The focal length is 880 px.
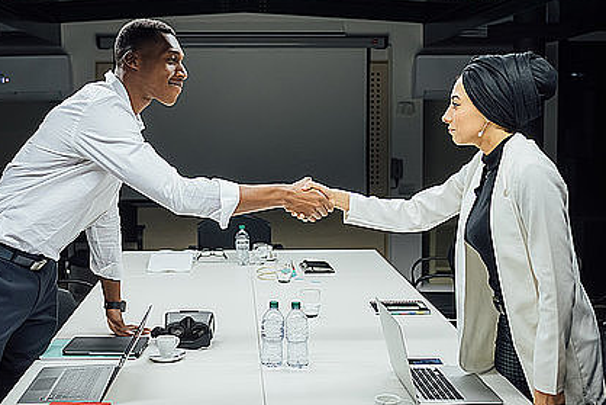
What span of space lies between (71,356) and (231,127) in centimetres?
545

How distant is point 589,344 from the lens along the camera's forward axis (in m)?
2.70

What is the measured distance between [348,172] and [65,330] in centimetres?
521

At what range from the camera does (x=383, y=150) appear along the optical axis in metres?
8.64

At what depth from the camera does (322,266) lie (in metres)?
5.22

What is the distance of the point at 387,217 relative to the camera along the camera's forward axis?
363 centimetres

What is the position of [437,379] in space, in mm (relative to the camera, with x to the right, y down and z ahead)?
(434, 574, 2906)

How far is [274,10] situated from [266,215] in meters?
2.07

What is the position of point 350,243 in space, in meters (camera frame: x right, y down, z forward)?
(0.47, 0.40, 8.79)

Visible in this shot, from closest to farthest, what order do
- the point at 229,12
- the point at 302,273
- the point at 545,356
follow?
the point at 545,356 < the point at 302,273 < the point at 229,12

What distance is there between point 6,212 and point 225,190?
0.80 meters

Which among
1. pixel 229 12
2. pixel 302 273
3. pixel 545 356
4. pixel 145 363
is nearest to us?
pixel 545 356

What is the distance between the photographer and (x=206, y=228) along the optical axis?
251 inches

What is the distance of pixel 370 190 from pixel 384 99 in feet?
2.94

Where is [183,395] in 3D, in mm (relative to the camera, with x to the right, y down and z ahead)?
(-374, 603, 2764)

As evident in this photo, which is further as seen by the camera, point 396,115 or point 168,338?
point 396,115

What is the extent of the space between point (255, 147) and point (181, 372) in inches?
220

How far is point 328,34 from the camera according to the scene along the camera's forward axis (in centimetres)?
833

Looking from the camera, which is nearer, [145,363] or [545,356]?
[545,356]

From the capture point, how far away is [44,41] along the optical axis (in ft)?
24.7

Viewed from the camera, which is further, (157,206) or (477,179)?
(157,206)

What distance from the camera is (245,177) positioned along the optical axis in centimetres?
853

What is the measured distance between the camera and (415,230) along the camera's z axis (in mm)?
3735
